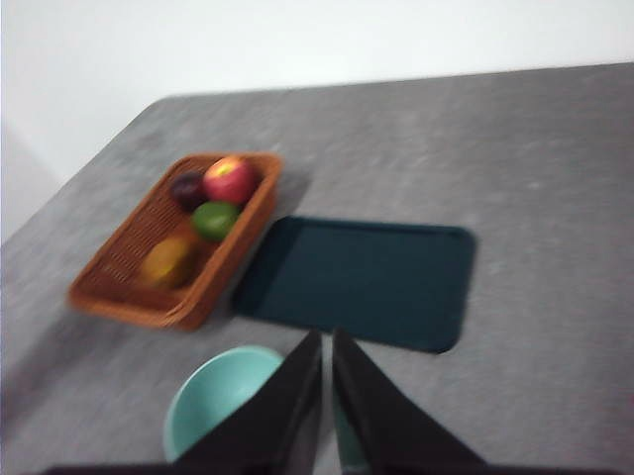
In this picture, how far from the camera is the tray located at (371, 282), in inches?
19.7
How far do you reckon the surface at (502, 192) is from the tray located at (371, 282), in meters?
0.197
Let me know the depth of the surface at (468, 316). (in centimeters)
44.2
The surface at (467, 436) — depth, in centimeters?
36.8
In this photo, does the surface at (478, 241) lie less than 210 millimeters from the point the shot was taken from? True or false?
False.
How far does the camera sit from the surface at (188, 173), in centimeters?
64.1
